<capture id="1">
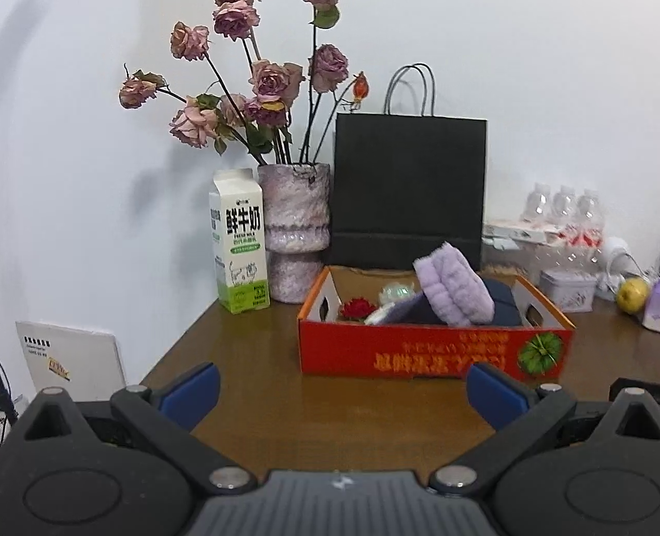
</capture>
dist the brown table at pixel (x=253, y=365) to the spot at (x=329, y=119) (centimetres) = 47.0
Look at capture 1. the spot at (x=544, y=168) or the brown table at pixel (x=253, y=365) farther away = spot at (x=544, y=168)
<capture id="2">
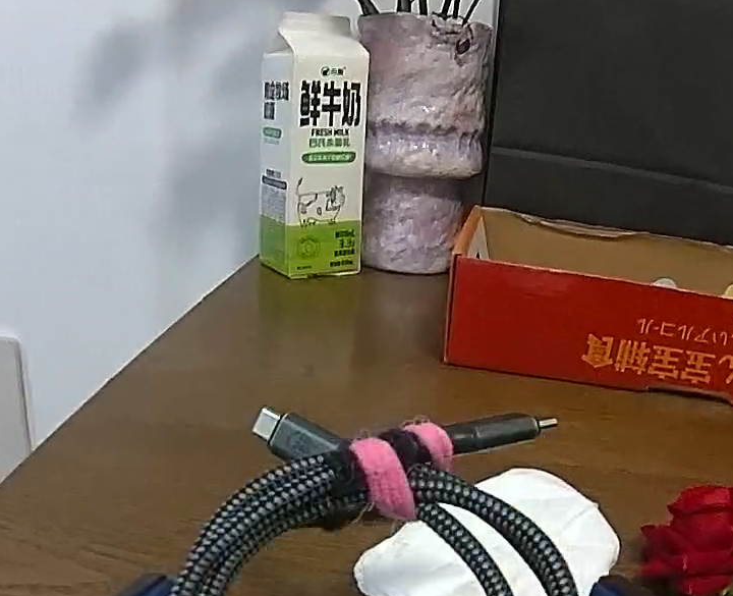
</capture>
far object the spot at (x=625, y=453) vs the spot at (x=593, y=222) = spot at (x=593, y=222)
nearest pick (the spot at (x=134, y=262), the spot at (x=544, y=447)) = spot at (x=544, y=447)
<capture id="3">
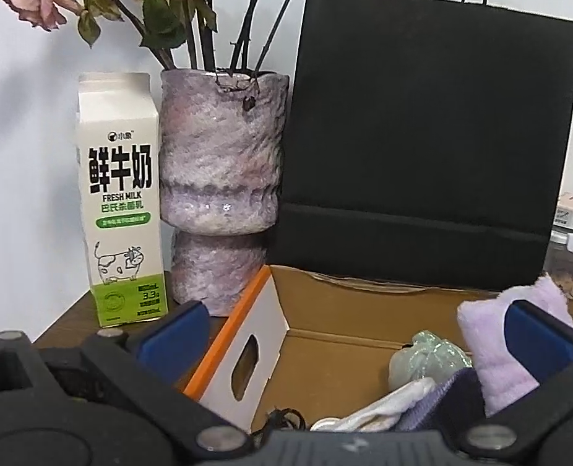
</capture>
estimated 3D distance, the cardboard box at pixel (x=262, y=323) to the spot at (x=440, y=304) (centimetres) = 16.2
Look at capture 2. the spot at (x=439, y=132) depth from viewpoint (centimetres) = 66.8
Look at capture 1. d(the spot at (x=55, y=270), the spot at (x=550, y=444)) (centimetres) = 109.6
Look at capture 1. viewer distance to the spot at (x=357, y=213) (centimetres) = 63.6
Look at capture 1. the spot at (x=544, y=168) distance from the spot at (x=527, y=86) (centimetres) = 17.2
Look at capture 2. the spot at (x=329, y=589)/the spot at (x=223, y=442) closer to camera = spot at (x=329, y=589)
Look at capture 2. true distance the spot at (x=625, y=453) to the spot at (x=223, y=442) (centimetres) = 20.9
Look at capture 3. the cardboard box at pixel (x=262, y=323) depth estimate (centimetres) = 37.6
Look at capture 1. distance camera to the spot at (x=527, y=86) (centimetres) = 64.1
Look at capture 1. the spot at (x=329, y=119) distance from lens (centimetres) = 69.4
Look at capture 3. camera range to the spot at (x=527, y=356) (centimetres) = 11.3
